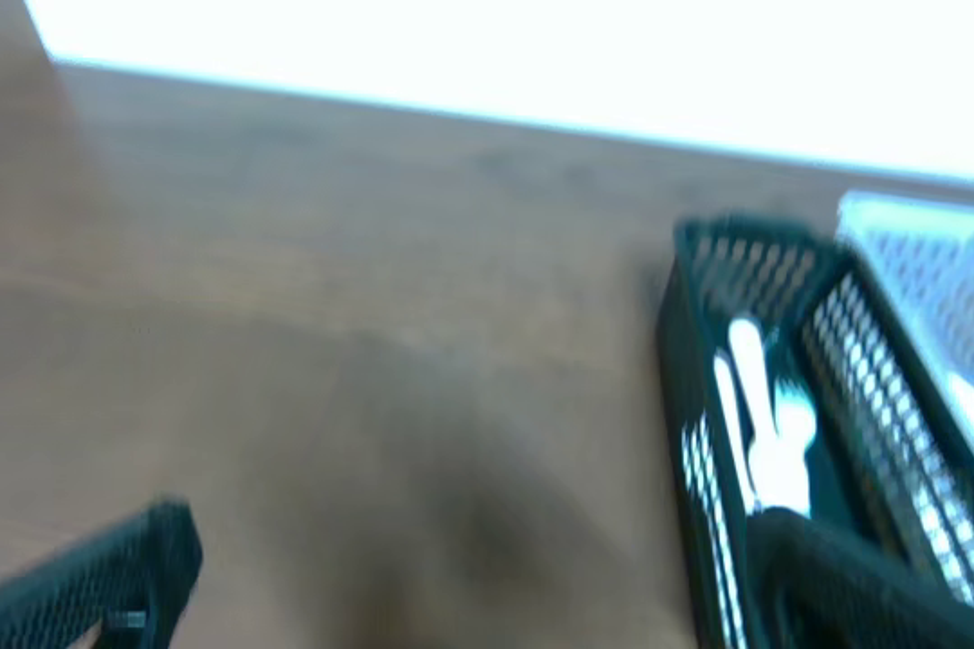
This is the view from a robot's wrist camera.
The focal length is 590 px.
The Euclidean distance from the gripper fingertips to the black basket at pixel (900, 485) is 32.9 cm.
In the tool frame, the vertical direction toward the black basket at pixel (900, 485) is down.
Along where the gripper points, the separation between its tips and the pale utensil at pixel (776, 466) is 21.2 cm.
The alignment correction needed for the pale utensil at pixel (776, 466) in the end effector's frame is 19.2 cm to the right and 16.2 cm down.
